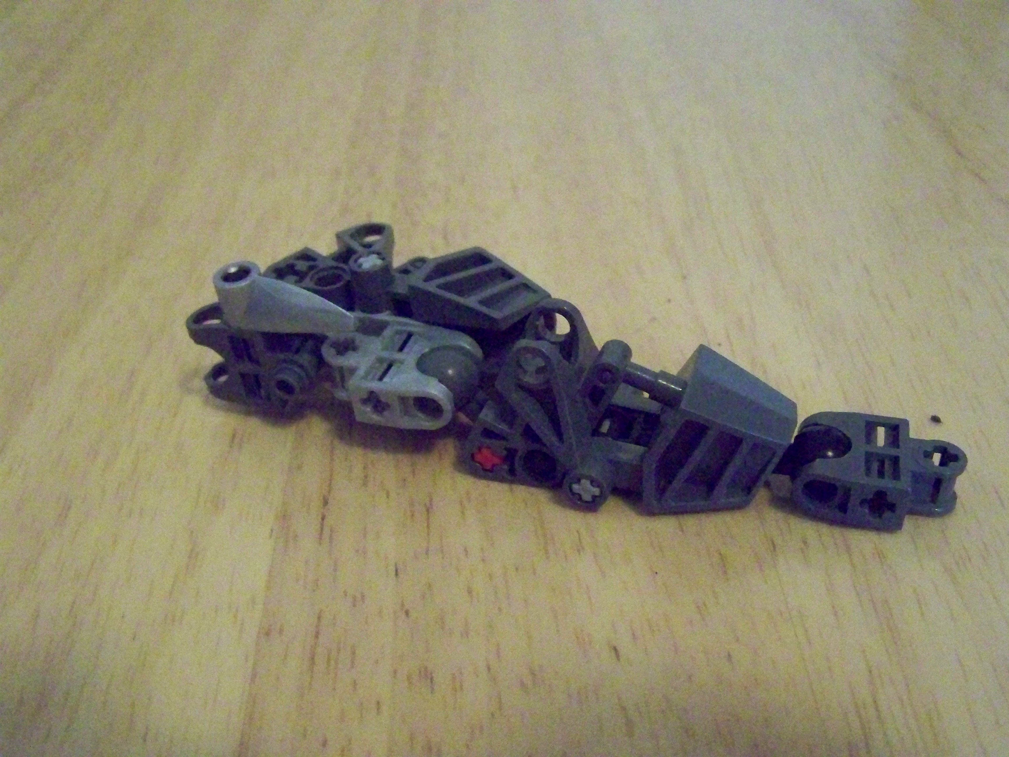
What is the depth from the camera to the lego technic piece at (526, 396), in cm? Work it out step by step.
Edge pixels: (214, 283), (957, 505)
Actual span parallel to the image plane ≈ 12.7 cm
Apparent span = √((957 - 214)² + (505 - 283)²) = 775 px
Focal length ≈ 1110 px
Distance from the camera = focal length × actual span / apparent span = 1110 × 12.7 / 775 = 18.2 cm
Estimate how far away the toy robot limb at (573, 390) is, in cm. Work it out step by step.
Edge pixels: (215, 282), (955, 508)
Actual span parallel to the image plane ≈ 12.7 cm
Apparent span = √((955 - 215)² + (508 - 282)²) = 774 px
Distance from the camera = focal length × actual span / apparent span = 1110 × 12.7 / 774 = 18.2 cm
